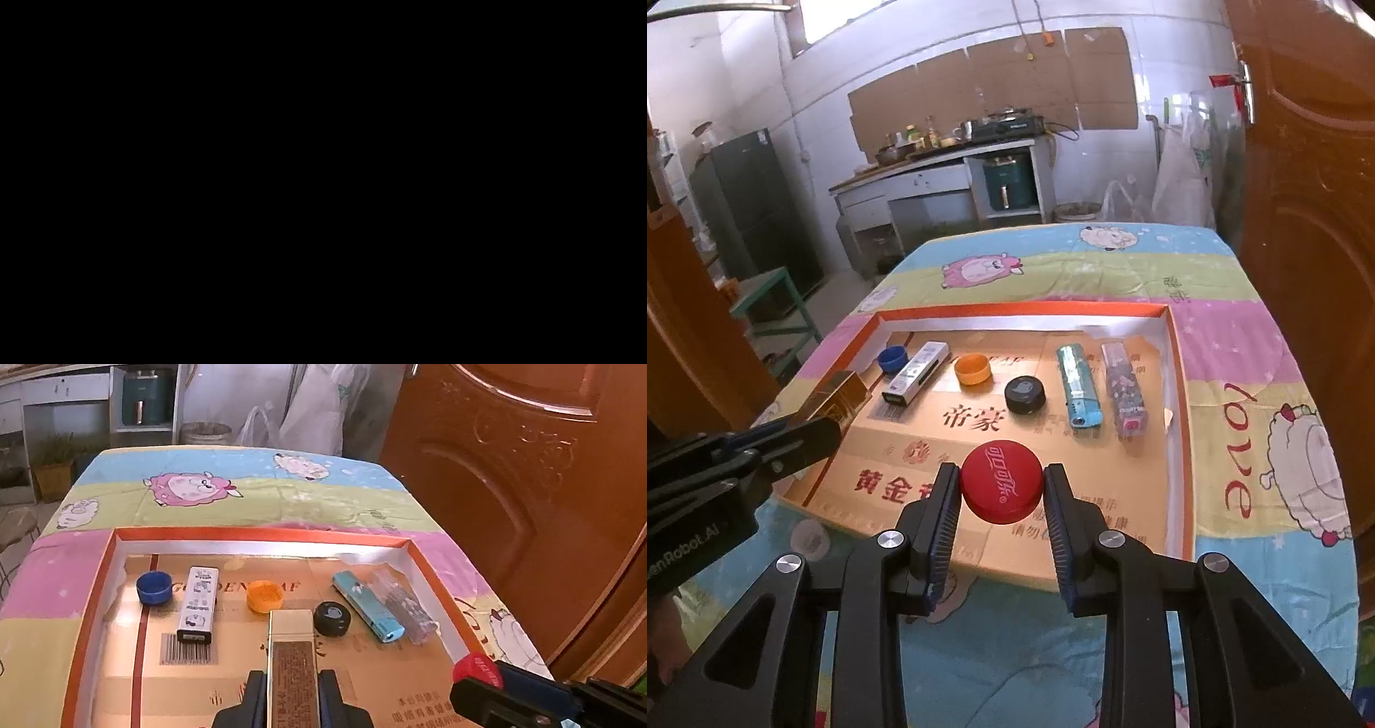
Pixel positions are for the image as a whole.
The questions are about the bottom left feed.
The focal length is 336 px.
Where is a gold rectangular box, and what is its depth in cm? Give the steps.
Position in the image: (292, 682)
Edges: (267, 686), (317, 685)
Span in pixels = sqrt((317 - 267)^2 + (686 - 685)^2) = 50 px
Real span ≈ 1.7 cm
Depth = focal length * real span / span in pixels = 336 * 1.7 / 50 = 11.4 cm
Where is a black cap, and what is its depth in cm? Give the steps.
Position in the image: (331, 619)
Edges: (332, 601), (332, 637)
Span in pixels = 637 - 601 = 36 px
Real span ≈ 3.0 cm
Depth = focal length * real span / span in pixels = 336 * 3.0 / 36 = 28.0 cm
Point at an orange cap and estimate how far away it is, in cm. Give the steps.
Position in the image: (266, 596)
Edges: (246, 597), (283, 597)
Span in pixels = 283 - 246 = 37 px
Real span ≈ 3.0 cm
Depth = focal length * real span / span in pixels = 336 * 3.0 / 37 = 27.2 cm
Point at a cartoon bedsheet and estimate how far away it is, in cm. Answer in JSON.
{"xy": [210, 485], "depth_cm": 42.5}
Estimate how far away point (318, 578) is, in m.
0.31
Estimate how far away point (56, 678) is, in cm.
18.5
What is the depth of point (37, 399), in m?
1.03
